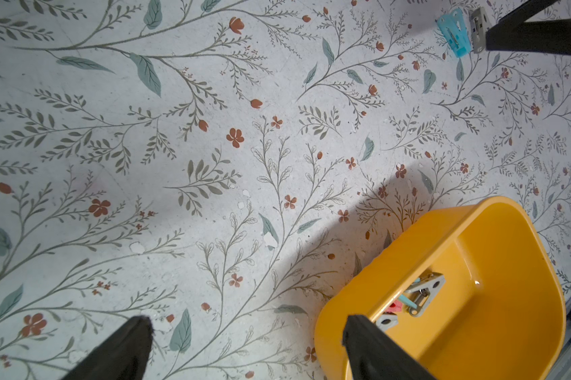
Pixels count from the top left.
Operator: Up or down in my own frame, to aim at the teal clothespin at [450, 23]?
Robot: Go up to aim at the teal clothespin at [450, 23].
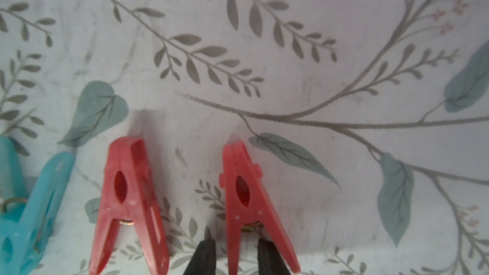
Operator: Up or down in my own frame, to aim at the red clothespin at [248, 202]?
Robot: Go up to aim at the red clothespin at [248, 202].
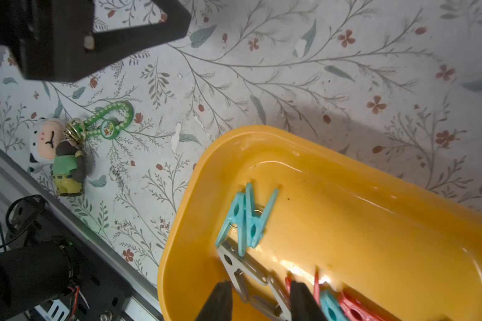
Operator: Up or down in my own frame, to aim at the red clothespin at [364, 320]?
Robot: Go down to aim at the red clothespin at [364, 320].
